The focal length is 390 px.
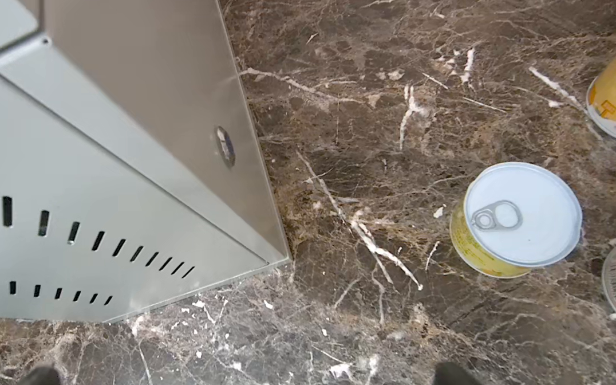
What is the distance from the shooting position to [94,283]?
0.255 m

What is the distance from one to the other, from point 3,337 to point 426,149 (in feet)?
1.670

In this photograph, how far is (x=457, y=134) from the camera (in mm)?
406

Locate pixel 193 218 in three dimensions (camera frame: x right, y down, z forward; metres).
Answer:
(-0.065, 0.014, 0.208)

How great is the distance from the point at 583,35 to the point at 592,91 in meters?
0.068

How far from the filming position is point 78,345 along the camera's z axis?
39.2 cm

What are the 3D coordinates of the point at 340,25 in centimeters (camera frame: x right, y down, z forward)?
(3.6, -18.8, 46.4)

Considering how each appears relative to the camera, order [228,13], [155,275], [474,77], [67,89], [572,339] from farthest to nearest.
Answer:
[228,13]
[474,77]
[572,339]
[155,275]
[67,89]

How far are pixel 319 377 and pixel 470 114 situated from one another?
277 millimetres

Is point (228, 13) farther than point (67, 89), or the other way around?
point (228, 13)

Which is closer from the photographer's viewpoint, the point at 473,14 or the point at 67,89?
the point at 67,89

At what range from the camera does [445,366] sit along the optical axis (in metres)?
0.100

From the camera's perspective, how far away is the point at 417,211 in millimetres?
390

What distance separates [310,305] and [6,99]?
1.054ft

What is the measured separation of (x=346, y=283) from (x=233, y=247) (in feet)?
0.447

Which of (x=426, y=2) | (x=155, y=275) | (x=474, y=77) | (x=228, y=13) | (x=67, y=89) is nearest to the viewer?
(x=67, y=89)

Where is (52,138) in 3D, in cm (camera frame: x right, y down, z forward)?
(-8.1, -1.6, 11.0)

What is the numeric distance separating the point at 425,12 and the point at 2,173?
45.0 centimetres

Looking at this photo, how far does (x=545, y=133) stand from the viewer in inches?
15.60

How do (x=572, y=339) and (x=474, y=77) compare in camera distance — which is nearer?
(x=572, y=339)

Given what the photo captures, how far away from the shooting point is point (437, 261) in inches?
14.77

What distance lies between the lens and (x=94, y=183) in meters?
0.142

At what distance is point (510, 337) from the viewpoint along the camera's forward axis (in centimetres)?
35.2
